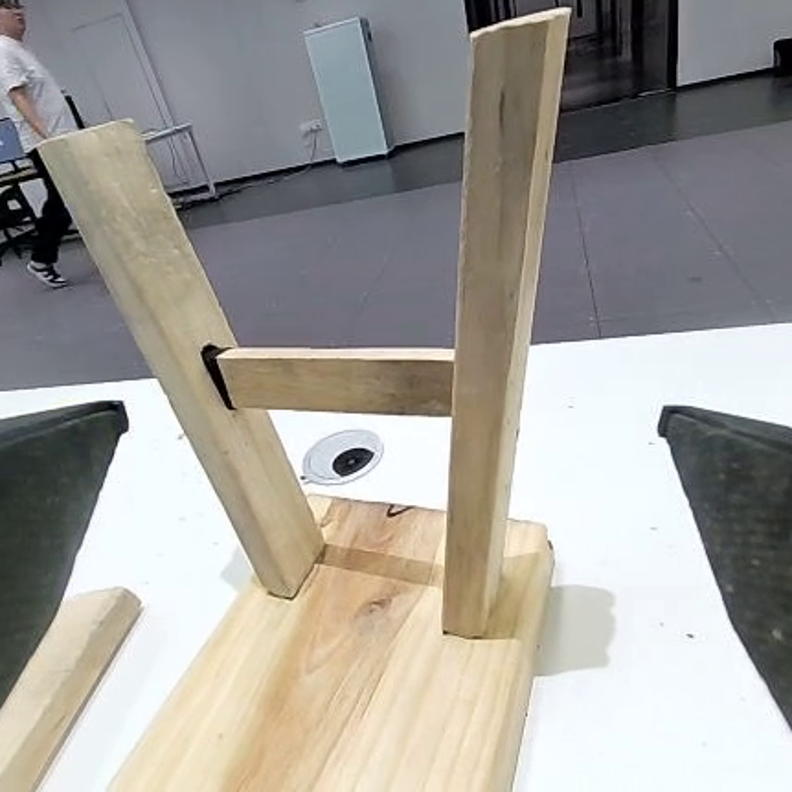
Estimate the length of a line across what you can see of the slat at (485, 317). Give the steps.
Real span ≈ 21.0 cm
Endpoints: (449, 630), (521, 19)
Apparent span = sqrt((521 - 449)^2 + (630 - 19)^2) = 615 px
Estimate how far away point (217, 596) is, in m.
0.309
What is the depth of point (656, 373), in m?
0.392
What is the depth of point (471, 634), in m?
0.227
